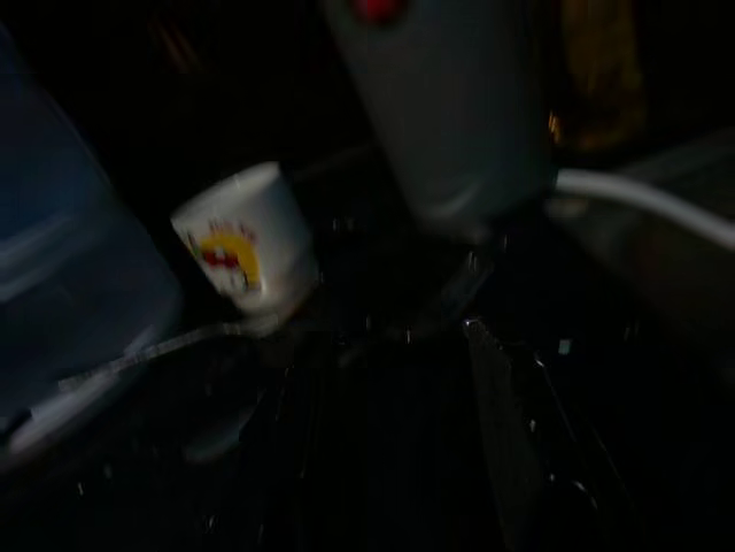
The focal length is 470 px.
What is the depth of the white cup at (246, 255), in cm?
32.9
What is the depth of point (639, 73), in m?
0.325
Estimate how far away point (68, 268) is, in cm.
31.1
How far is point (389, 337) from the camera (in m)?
0.249
